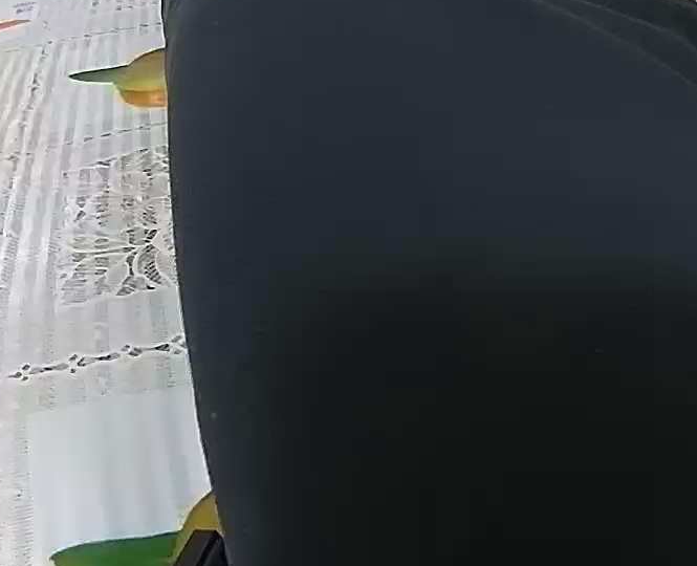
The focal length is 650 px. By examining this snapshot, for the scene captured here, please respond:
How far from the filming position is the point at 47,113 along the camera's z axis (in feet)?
0.839

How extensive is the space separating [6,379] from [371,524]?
4.85 inches

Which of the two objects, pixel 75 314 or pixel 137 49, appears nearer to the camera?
pixel 75 314

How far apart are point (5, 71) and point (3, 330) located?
0.198 m

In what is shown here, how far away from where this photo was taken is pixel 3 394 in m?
0.149

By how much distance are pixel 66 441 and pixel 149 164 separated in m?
0.117

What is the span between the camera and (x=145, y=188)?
0.212 metres

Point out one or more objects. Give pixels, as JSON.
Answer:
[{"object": "dark navy garment", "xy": [507, 332]}]

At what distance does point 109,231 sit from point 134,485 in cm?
9.3

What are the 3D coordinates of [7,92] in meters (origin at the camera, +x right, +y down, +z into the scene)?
(-0.165, -0.098, 0.274)

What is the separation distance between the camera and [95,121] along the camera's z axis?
249mm

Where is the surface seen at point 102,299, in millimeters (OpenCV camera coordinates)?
(-70, 3, 174)

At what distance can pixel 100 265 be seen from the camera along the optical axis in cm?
18.4

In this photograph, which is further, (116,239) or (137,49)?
(137,49)

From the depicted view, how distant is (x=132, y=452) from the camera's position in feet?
0.453

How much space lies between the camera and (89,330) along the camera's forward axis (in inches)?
6.50

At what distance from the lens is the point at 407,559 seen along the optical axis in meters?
0.070
